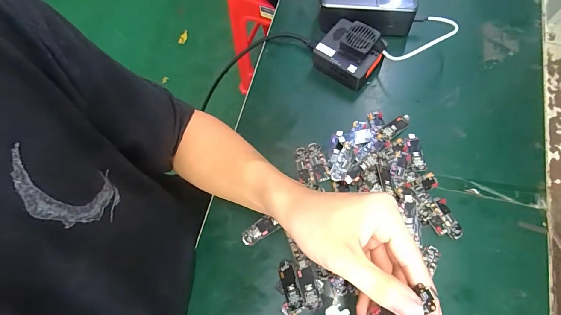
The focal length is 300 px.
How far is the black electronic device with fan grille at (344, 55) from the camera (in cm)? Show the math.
Opposite edges: (324, 36), (379, 69)
True span ~ 8.8 cm
Span in the image = sqrt((379 - 324)**2 + (69 - 36)**2) = 64 px
Depth = focal length * true span / span in the image = 300 * 8.8 / 64 = 41.2 cm
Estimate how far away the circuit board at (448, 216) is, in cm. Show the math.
Opposite edges: (435, 198), (459, 238)
True span ~ 5.4 cm
Span in the image = sqrt((459 - 435)**2 + (238 - 198)**2) = 47 px
Depth = focal length * true span / span in the image = 300 * 5.4 / 47 = 34.5 cm
